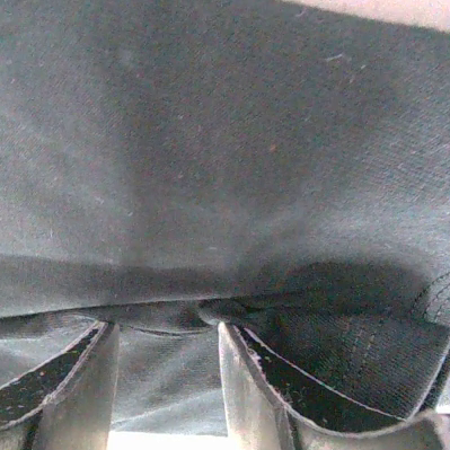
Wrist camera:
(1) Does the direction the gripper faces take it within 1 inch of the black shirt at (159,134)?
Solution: no
